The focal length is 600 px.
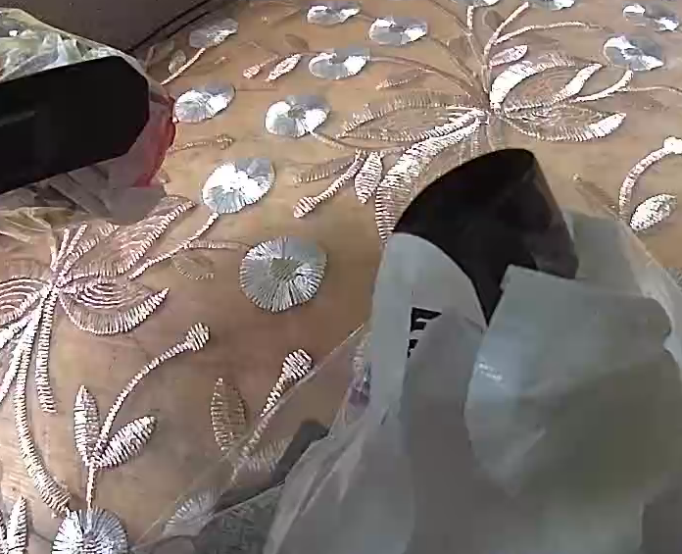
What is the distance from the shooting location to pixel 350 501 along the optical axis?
76 mm

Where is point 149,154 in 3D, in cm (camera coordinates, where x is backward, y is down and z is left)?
(-11.8, -2.4, 4.0)

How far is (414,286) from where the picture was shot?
0.078 m

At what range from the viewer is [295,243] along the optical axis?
16.8 centimetres

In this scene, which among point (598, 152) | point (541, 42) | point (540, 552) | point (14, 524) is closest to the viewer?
point (540, 552)

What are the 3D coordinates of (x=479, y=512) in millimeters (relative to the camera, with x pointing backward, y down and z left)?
(-68, 29, -16)

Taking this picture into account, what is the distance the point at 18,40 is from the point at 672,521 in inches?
5.60

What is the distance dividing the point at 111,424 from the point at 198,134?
0.109m

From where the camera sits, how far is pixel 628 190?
15.5 centimetres

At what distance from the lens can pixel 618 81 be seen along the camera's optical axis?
0.186 m

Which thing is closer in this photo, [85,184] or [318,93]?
[85,184]

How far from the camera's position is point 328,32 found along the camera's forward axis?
240mm

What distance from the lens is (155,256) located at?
0.583 feet

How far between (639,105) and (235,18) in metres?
0.189

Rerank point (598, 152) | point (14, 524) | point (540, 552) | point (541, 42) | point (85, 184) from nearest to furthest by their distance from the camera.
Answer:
point (540, 552) → point (85, 184) → point (14, 524) → point (598, 152) → point (541, 42)

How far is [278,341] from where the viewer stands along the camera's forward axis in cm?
15.0

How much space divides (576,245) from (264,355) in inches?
3.48

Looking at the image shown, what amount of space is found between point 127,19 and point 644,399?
0.301 meters

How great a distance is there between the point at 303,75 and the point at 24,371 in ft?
0.471

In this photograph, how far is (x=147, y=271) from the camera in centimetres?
17.5

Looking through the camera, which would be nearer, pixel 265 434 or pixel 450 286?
pixel 450 286

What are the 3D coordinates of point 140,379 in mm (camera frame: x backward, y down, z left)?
(-152, 26, 54)
